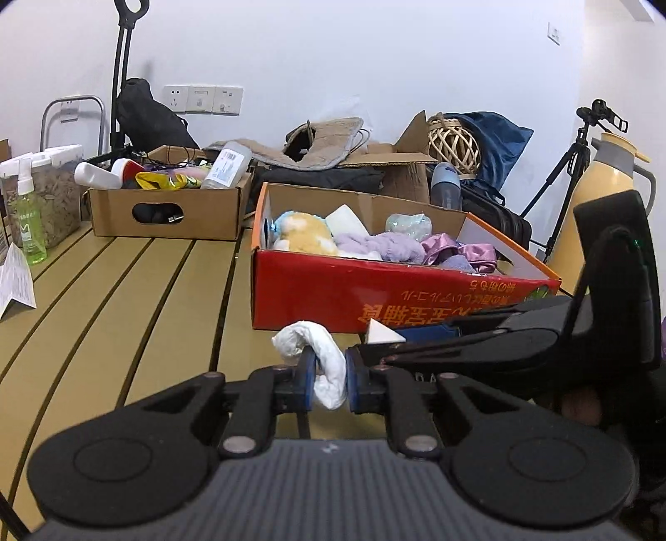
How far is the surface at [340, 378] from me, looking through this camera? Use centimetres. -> roughly 13.4cm
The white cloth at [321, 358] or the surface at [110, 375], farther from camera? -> the surface at [110, 375]
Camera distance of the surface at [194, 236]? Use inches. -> roughly 14.4in
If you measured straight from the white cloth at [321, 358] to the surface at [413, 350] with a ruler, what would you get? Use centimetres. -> roughly 4.9cm
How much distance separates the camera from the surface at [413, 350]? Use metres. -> roughly 0.153m
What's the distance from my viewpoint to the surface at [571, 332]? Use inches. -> roughly 3.9in
